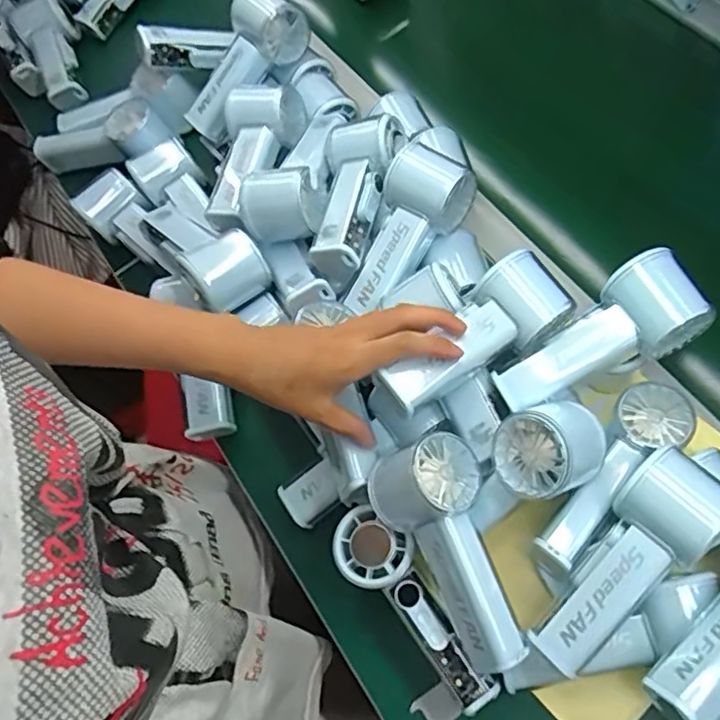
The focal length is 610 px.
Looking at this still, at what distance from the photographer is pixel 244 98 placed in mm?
594

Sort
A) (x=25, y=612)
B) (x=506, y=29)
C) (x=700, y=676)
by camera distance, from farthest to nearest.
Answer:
(x=506, y=29) > (x=700, y=676) > (x=25, y=612)

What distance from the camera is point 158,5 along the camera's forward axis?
808 millimetres

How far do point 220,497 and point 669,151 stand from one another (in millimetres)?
770

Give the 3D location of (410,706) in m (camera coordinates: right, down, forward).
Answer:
(0.038, 0.249, 0.427)

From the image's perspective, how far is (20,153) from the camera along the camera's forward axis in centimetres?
98.7

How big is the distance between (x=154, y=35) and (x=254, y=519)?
0.483m

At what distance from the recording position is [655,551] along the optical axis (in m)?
0.351

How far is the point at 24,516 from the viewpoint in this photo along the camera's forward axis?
8.00 inches

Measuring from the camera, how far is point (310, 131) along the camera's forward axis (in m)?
0.579

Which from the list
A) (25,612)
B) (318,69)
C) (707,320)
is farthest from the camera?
(318,69)

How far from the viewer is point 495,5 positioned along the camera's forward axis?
0.970 metres

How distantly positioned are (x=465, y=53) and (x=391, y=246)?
0.824m

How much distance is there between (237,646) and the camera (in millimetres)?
409

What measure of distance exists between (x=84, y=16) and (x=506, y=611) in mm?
840

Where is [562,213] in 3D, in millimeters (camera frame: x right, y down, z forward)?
(386, -275, 1120)

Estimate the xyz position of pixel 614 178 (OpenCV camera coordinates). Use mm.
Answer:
(434, -307, 995)

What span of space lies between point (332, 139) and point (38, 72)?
0.437 meters

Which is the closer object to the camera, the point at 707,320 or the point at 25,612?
the point at 25,612

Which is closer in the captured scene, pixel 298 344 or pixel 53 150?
pixel 298 344

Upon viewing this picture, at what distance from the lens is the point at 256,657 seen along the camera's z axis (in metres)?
0.417

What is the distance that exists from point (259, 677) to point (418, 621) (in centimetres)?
11.3

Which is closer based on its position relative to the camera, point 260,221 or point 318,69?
point 260,221
